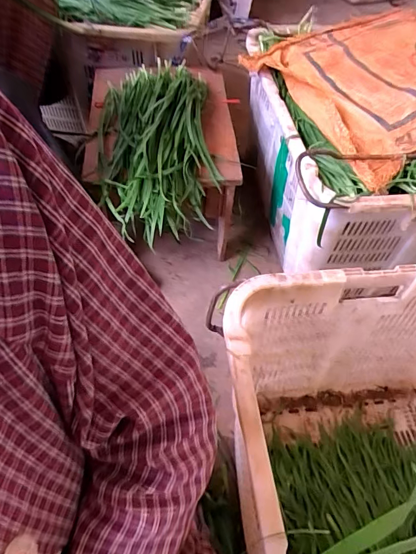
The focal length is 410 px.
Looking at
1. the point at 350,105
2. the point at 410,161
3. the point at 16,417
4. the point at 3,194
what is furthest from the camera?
the point at 350,105

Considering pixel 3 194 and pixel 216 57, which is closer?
pixel 3 194

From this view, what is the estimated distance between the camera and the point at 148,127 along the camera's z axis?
84.4cm

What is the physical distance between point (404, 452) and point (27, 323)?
2.604 ft

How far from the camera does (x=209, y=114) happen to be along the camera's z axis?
0.983 meters

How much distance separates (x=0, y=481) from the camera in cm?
23.5

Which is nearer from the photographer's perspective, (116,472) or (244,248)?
(116,472)

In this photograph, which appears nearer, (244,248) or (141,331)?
(141,331)

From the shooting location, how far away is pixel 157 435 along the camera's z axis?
31.8 cm

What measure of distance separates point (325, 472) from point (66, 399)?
0.613 meters

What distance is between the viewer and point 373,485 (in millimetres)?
694

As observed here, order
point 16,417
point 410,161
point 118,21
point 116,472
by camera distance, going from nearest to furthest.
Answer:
1. point 16,417
2. point 116,472
3. point 410,161
4. point 118,21

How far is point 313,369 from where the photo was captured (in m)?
0.788

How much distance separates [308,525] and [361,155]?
62.6cm

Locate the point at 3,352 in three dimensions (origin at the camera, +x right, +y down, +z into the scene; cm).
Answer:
(-10.5, 3.9, 21.2)

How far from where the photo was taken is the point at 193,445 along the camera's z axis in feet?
1.100

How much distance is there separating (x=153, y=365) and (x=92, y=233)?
4.40 inches

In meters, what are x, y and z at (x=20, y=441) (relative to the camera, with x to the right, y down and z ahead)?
(-0.113, 0.099, 0.247)

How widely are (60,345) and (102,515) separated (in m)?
0.171

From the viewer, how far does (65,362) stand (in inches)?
9.39

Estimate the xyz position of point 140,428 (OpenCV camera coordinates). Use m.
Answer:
(-0.047, 0.106, 0.288)

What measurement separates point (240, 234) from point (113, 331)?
88.3 cm

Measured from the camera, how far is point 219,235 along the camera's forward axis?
1050mm
